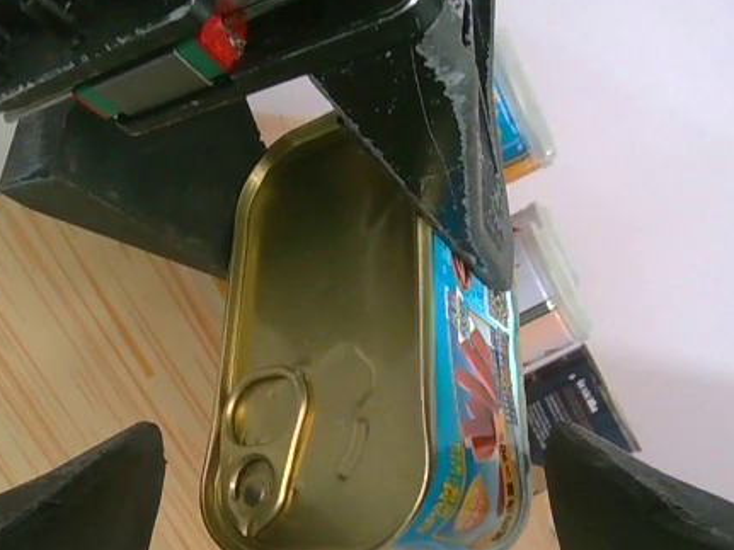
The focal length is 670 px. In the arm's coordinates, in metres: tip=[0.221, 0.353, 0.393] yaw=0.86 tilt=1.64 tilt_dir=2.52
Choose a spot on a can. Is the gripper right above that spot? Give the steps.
Can: at (368, 443)
Spot straight below the gripper: (352, 434)
Gap right in the picture ≈ -0.016 m, ignoring height (the point only appears right of the landing spot because of the viewpoint)
Gap up in the picture ≈ -0.019 m
Picture right, in the arm's axes = (cos(yaw), sin(yaw)) = (cos(0.86), sin(0.86)) = (0.652, 0.758)
Picture up, in the arm's axes = (-sin(yaw), cos(yaw)) = (-0.758, 0.652)
Move = gap right * picture right + gap up * picture up = -0.016 * (0.652, 0.758) + (-0.019) * (-0.758, 0.652) = (0.004, -0.025) m
New position = tip + move = (0.221, 0.353) + (0.004, -0.025) = (0.225, 0.328) m
Distance to move = sqrt(0.004^2 + (-0.025)^2) = 0.025 m
Lined up (within 0.02 m)? 0.025 >= 0.02, so no
